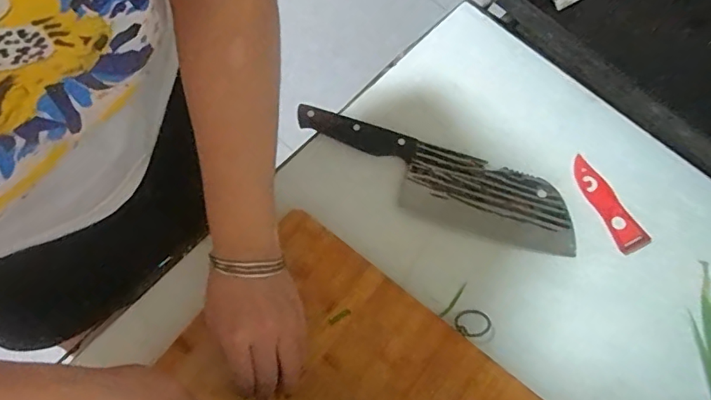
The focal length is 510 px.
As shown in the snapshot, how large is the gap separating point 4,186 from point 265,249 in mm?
181

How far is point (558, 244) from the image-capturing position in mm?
494

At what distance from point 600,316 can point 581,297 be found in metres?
0.023

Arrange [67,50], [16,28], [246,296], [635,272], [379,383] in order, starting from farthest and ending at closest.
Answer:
[635,272], [379,383], [246,296], [67,50], [16,28]

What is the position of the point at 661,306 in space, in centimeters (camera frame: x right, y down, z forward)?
(28.0, 9.8, 46.4)

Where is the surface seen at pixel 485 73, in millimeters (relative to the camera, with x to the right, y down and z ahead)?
(146, -142, 569)

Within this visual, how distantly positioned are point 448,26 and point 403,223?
243 millimetres

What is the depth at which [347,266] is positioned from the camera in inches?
18.47

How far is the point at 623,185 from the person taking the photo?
1.669ft

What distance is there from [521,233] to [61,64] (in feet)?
1.337

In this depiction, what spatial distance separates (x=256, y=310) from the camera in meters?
0.391

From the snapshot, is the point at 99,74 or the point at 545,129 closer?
the point at 99,74

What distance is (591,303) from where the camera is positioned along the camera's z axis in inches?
18.54

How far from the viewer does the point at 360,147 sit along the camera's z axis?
533mm

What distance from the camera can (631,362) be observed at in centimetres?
44.9

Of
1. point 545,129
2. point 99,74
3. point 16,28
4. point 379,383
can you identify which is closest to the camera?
point 16,28

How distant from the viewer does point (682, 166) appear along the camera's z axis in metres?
0.516

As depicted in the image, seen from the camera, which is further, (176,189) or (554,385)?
(176,189)

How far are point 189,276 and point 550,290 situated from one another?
1.169ft

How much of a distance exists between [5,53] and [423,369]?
0.368 m

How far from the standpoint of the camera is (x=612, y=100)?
53.2 cm

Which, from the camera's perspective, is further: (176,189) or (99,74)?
(176,189)

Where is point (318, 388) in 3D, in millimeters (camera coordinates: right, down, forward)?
(-31, 162, 434)
